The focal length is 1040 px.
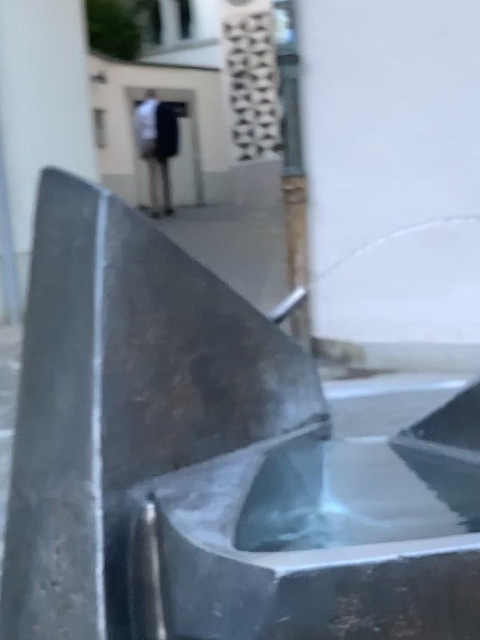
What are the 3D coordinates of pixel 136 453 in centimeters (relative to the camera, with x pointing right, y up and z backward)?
(-14, -17, -135)

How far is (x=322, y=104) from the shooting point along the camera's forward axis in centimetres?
496

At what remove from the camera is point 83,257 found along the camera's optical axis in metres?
1.36

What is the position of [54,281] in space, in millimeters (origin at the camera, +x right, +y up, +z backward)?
(-238, 49, -1341)

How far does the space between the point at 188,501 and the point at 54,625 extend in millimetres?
226

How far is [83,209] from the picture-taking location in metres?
1.37

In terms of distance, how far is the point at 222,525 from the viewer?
1281 mm

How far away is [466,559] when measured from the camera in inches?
39.4

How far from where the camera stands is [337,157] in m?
4.93

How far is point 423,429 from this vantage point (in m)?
1.40

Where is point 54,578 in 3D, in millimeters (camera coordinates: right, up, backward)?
(-231, -322, -1273)

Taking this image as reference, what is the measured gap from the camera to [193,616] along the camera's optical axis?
1.05 meters

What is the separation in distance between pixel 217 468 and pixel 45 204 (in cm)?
42

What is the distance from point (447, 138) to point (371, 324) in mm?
894

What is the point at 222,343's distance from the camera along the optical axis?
1.48 meters
